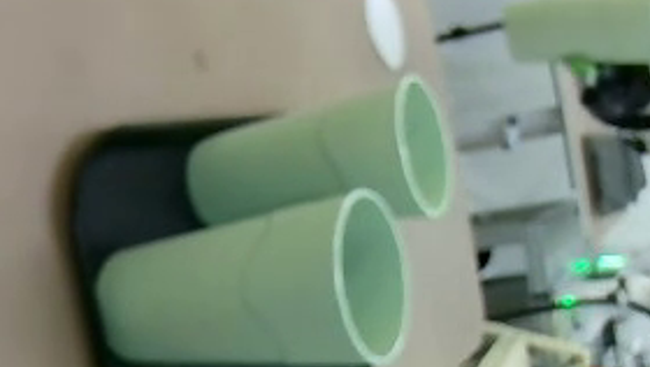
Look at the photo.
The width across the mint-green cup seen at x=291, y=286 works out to 3 inches.
